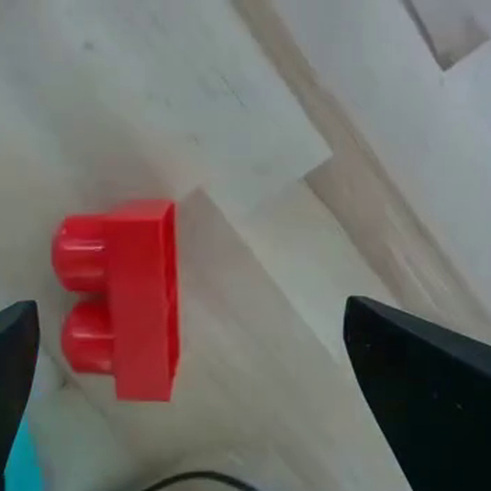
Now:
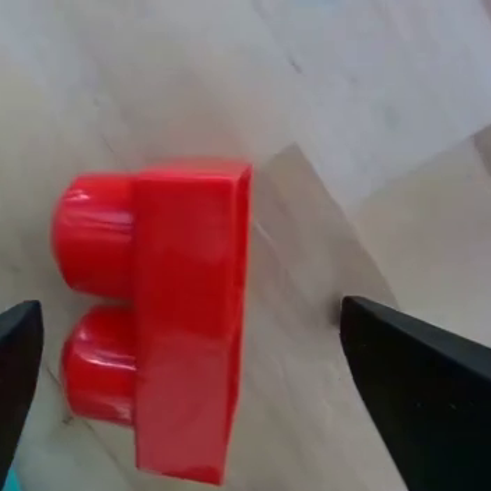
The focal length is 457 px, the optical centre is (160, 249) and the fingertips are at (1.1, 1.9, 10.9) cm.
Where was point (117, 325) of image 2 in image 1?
[97, 312]
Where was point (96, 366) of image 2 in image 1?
[85, 339]
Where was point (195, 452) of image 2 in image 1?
[152, 386]
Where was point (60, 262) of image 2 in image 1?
[58, 275]
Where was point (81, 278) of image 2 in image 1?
[73, 284]
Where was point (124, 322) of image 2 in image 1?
[101, 310]
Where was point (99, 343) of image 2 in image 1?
[87, 324]
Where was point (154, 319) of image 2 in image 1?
[121, 306]
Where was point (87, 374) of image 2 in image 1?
[78, 346]
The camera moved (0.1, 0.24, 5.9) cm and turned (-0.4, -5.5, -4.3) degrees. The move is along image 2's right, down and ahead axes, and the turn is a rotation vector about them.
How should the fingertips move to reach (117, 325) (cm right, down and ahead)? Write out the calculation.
In image 1: (97, 312)
Lens distortion: small
Corrected for the turn = (97, 312) rotated by (0.4, 5.5, 4.3) degrees = (137, 305)
Parallax in x = 137 - 117 = 20 px
Pixels from centre = 137 - 160 = -23 px
Depth = (focal length · move right - pixels from centre · move ahead) / parallax = (457 · 0.1 - (-23) · 5.9) / 20 = (45.7 - (-135.7)) / 20 = 181.4 / 20 = 9.1 cm
Right of the camera = (x - centre x) · depth / focal length = (117 - 160) · 9.1 / 457 = -0.9 cm
Down from the camera = (y - centre y) · depth / focal length = (325 - 249) · 9.1 / 457 = 1.5 cm
Offset = (right, down, depth) - fingertips = (-0.9, 1.5, 9.1) - (1.1, 1.9, 10.9) = (-2.0, -0.4, -1.8) cm
Between the fingers? yes
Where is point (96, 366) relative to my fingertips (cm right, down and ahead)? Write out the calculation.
In image 1: (85, 339)
Lens distortion: small
Corrected for the turn = (85, 339) rotated by (0.4, 5.5, 4.3) degrees = (123, 330)
Parallax in y = 330 - 366 = -36 px
Pixels from centre = 330 - 249 = 81 px
Depth = (focal length · move down - pixels from centre · move ahead) / parallax = (457 · 0.24 - 81 · 5.9) / (-36) = (109.68 - 477.9) / (-36) = -368.22 / (-36) = 10.2 cm
Right of the camera = (x - centre x) · depth / focal length = (96 - 160) · 10.2 / 457 = -1.4 cm
Down from the camera = (y - centre y) · depth / focal length = (366 - 249) · 10.2 / 457 = 2.6 cm
Offset = (right, down, depth) - fingertips = (-1.4, 2.6, 10.2) - (1.1, 1.9, 10.9) = (-2.5, 0.7, -0.7) cm
Between the fingers? maybe
